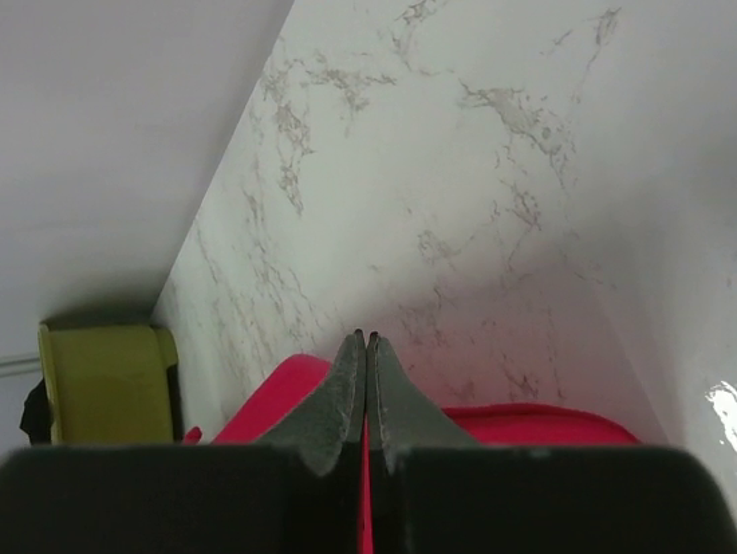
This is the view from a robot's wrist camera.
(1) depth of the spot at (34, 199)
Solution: roughly 53.7 cm
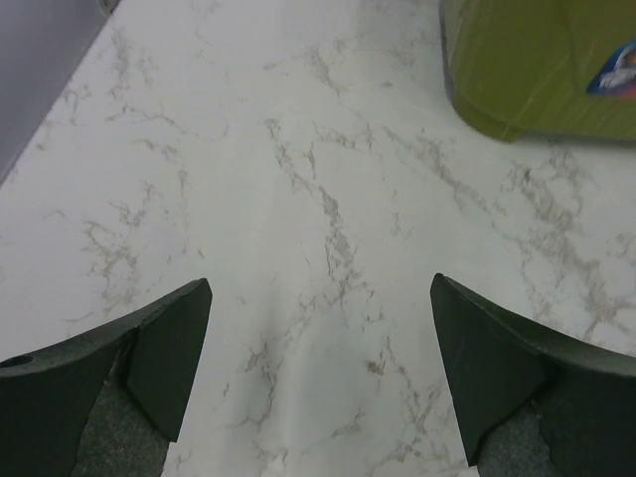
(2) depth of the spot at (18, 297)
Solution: roughly 25.1 cm
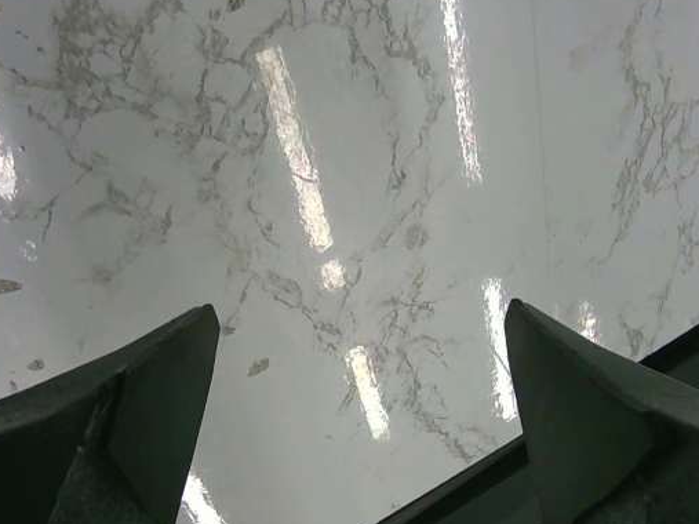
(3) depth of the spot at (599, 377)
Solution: roughly 9.1 cm
